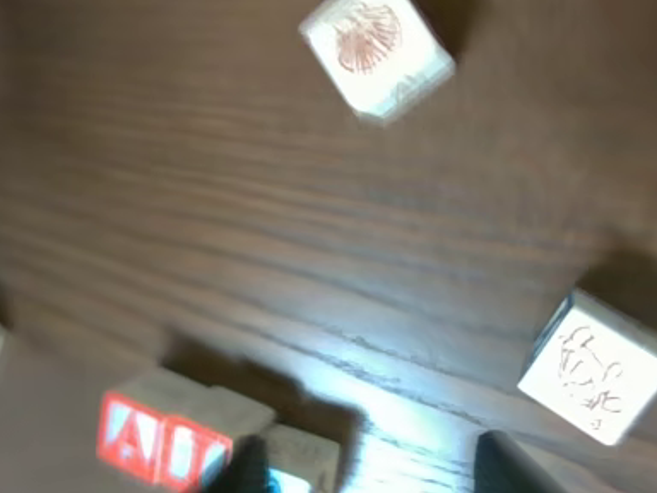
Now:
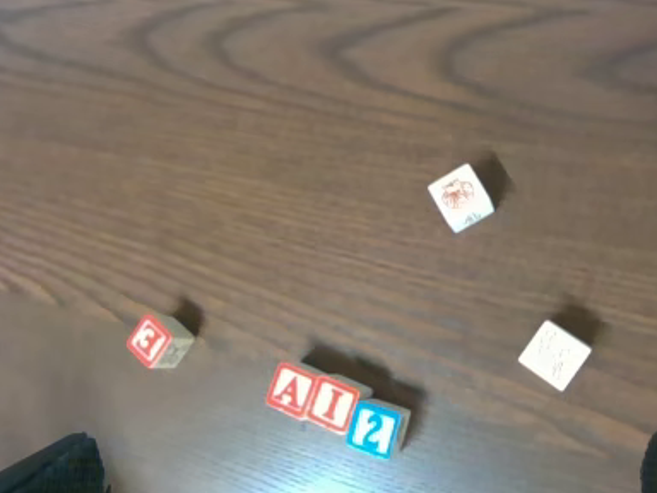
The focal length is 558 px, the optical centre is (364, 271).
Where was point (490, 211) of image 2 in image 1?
[442, 65]
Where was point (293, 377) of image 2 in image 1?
[129, 415]
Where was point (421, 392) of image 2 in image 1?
[354, 414]
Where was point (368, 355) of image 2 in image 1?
[260, 353]
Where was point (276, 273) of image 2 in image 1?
[97, 220]
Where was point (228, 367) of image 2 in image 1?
[62, 376]
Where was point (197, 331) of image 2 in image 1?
[8, 322]
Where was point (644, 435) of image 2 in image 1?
out of view
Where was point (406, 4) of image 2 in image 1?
out of view
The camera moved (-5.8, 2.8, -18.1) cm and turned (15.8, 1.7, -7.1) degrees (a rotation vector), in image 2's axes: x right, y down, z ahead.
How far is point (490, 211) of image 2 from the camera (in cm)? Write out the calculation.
In image 1: (442, 65)
Lens distortion: small
With the camera's turn undone = (442, 65) rotated by (-15.8, -1.7, 7.1) degrees = (435, 237)
Shift in x = 435 − 490 = -55 px
Pixels from centre = 435 − 364 = 71 px
Depth = (focal length × move right − pixels from centre × move ahead) ÷ shift = (558 × (-5.8) − 71 × (-18.1)) ÷ (-55) = (-3236.4 − (-1285.1)) ÷ (-55) = -1951.3 ÷ (-55) = 35.5 cm
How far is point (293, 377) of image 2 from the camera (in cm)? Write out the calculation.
In image 1: (129, 415)
Lens distortion: small
With the camera's turn undone = (129, 415) rotated by (-15.8, -1.7, 7.1) degrees = (53, 563)
Shift in x = 53 − 293 = -240 px
Pixels from centre = 53 − 364 = -311 px
Depth = (focal length × move right − pixels from centre × move ahead) ÷ shift = (558 × (-5.8) − (-311) × (-18.1)) ÷ (-240) = (-3236.4 − 5629.1) ÷ (-240) = -8865.5 ÷ (-240) = 36.9 cm
